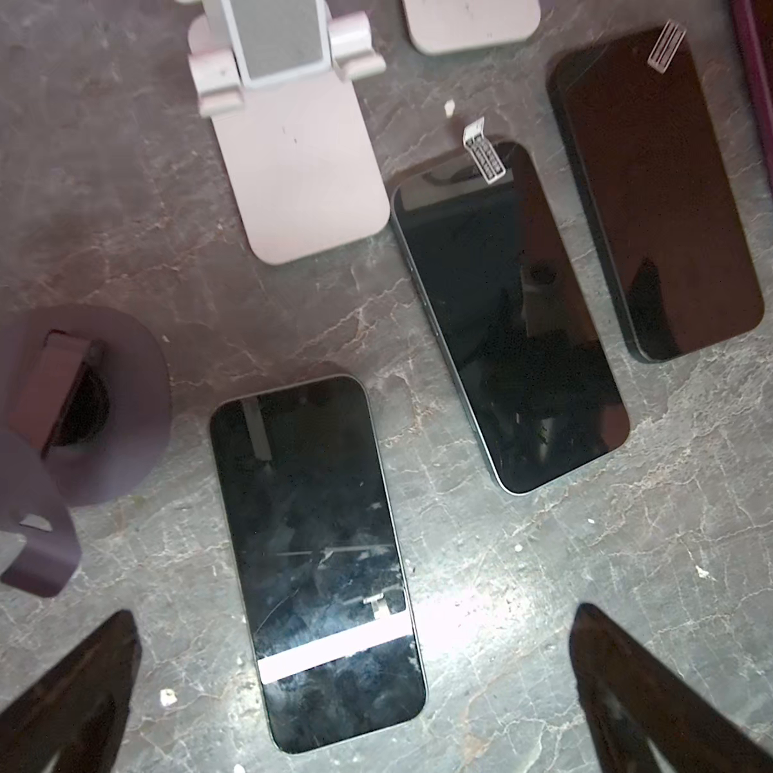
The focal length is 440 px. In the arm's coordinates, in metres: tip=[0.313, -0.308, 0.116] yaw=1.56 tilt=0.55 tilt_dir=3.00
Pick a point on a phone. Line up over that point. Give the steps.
Phone: at (323, 578)
Going straight down, the gripper lands at: (332, 524)
Offset right in the picture ≈ -0.004 m
Offset up in the picture ≈ -0.022 m
Picture right, in the arm's axes = (cos(yaw), sin(yaw)) = (cos(1.56), sin(1.56)) = (0.011, 1.000)
Picture up, in the arm's axes = (-sin(yaw), cos(yaw)) = (-1.000, 0.011)
Move = offset right * picture right + offset up * picture up = -0.004 * (0.011, 1.000) + (-0.022) * (-1.000, 0.011) = (0.022, -0.004) m
Target = tip + move = (0.313, -0.308) + (0.022, -0.004) = (0.335, -0.312) m
Length of the move = sqrt(0.022^2 + (-0.004)^2) = 0.022 m
Lined up already (within 0.02 m)? 0.022 >= 0.02, so no
